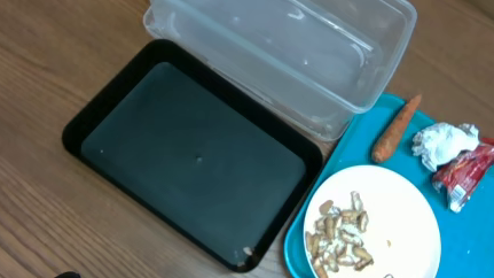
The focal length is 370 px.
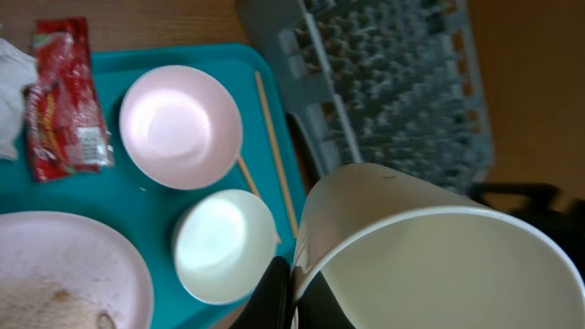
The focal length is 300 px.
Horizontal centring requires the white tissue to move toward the right.
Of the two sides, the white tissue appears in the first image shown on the right.
